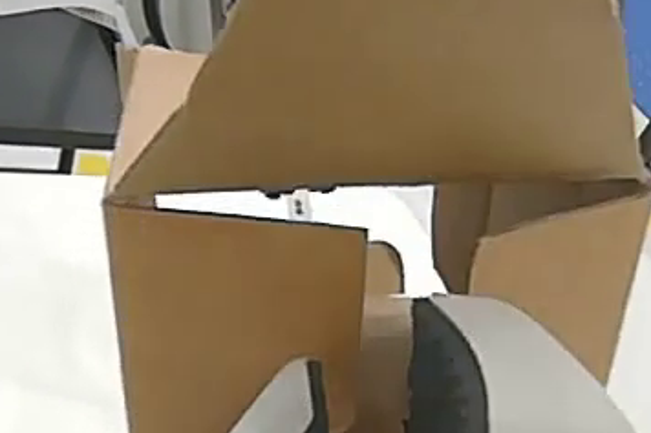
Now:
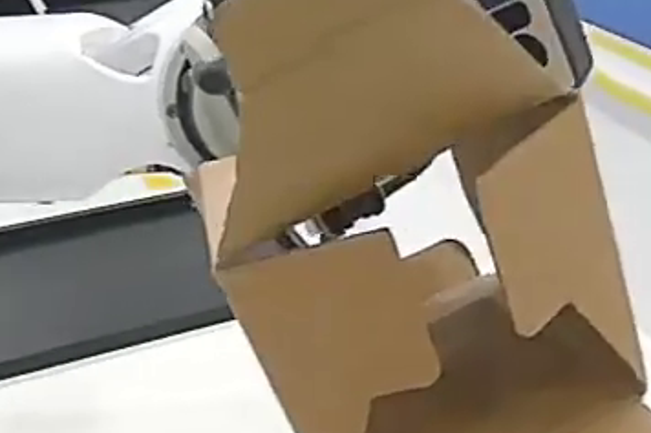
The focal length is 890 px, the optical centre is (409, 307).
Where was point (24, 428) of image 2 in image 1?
out of view
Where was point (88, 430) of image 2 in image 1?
out of view
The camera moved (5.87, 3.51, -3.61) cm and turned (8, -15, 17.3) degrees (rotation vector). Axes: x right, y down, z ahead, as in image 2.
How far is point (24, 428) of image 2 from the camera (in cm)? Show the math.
In image 1: out of view, so can't triangulate
Depth ≈ 66.0 cm
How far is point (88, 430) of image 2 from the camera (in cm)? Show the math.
In image 1: out of view, so can't triangulate
Depth ≈ 65.9 cm
